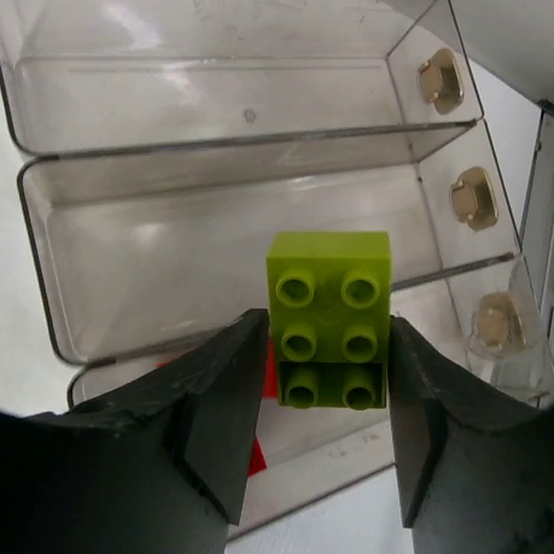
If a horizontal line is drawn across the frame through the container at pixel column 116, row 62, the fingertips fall below it.
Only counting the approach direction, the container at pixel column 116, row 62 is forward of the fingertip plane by 6.3 in.
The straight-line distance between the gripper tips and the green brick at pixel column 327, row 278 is 1.3 in.
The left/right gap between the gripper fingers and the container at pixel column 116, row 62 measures 4.5 in to the left.
